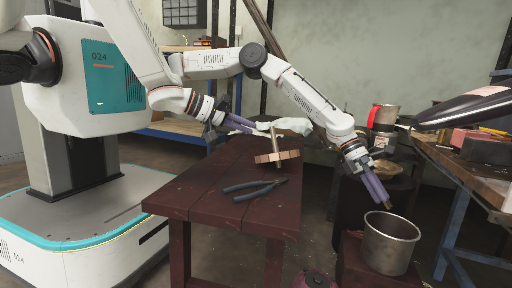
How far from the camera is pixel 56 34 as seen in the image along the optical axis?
20.88 inches

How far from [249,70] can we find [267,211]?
0.53 meters

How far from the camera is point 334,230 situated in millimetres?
980

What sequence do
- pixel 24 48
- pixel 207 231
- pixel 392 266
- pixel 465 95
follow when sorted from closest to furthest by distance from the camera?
pixel 465 95 < pixel 24 48 < pixel 392 266 < pixel 207 231

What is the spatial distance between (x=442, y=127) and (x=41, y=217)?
1.02 m

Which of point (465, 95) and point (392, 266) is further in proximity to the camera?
point (392, 266)

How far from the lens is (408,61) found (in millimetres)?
1661

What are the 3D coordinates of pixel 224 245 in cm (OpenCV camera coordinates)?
(-13.4, 43.3, 96.0)

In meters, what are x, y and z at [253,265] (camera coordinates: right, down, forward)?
(-0.010, 0.467, 0.865)

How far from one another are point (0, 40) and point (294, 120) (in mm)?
1101

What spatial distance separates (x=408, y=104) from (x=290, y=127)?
111.7 centimetres

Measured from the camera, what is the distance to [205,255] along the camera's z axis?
89.8 cm

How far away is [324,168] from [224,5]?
5.731 ft

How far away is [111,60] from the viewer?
0.63 meters

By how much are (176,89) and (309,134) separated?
98.8cm

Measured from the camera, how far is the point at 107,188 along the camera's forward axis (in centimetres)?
83.9

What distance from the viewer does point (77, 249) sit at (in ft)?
1.84

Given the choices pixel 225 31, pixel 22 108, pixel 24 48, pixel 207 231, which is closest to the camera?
pixel 24 48

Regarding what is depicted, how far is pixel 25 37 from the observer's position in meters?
0.44

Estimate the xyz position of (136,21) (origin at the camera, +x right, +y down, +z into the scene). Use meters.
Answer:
(-0.208, -0.213, 0.393)

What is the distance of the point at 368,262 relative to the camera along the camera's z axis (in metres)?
0.67

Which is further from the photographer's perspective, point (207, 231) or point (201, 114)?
point (207, 231)

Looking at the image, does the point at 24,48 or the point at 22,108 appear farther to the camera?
the point at 22,108
